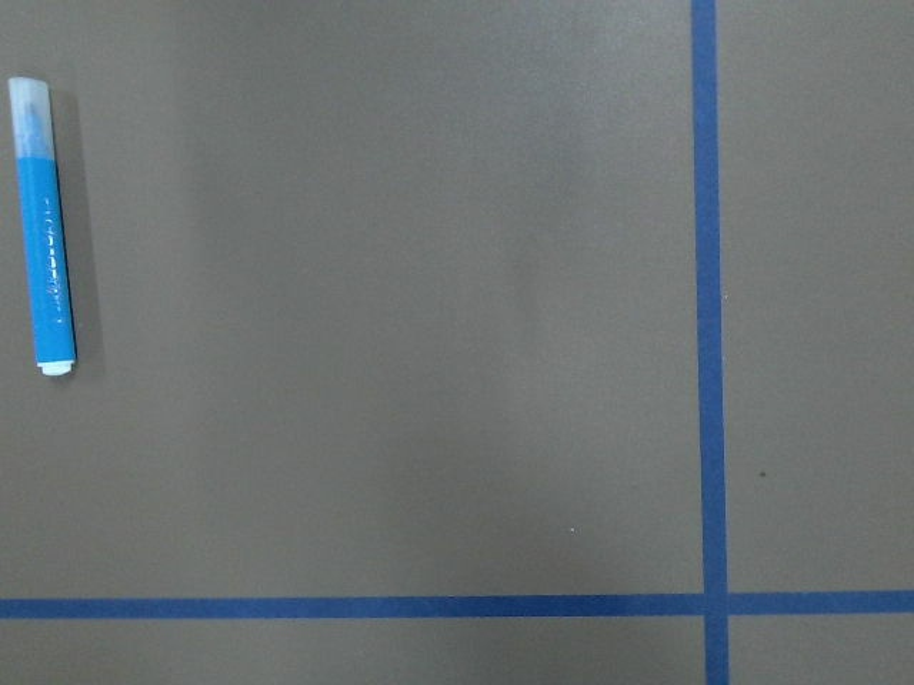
What would the blue pen measure tip to tip? [centimeters]
Answer:
Approximately 13.5 cm.
Estimate the distance from the camera to the blue pen. [centimeters]
Answer:
Depth: 29.9 cm.
